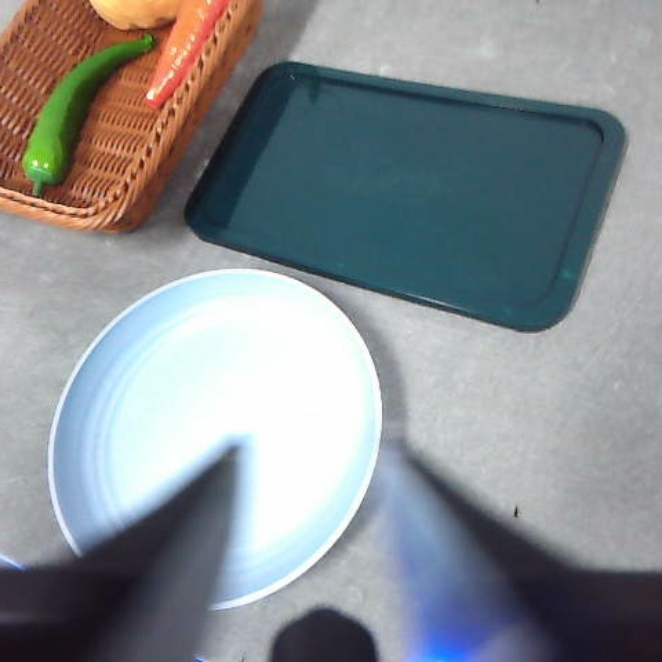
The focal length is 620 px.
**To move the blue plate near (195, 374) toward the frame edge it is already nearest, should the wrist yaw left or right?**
Right

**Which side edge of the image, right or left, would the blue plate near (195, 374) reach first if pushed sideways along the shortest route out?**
Left

